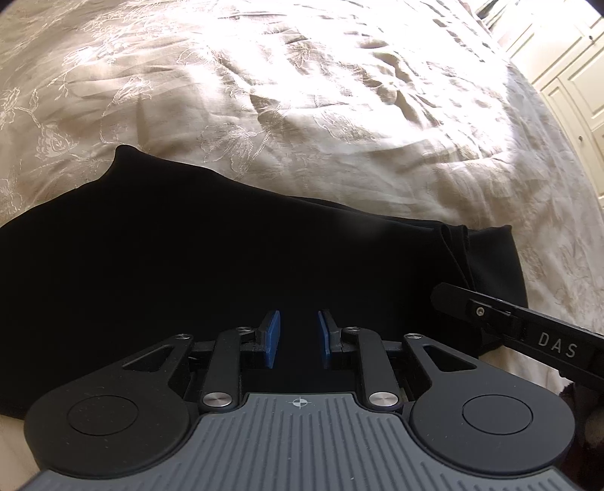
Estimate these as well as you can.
distance from the spot at pixel <83, 322> to the spot at pixel <172, 146>?
[A] 3.2 cm
[B] 15.0 cm
[C] 7.0 cm
[D] 32.5 cm
=> [B] 15.0 cm
What's the depth to the spot at pixel <313, 252>?
[A] 18.8 cm
[B] 10.8 cm
[C] 6.2 cm
[D] 32.6 cm
=> [A] 18.8 cm
From where this photo was taken, how far away is the spot at pixel <402, 275>?
[A] 38.3 cm
[B] 19.7 cm
[C] 10.1 cm
=> [B] 19.7 cm
Is the spot at pixel <83, 322> more distant from the camera than 30 cm?
[A] No
[B] Yes
=> [A] No
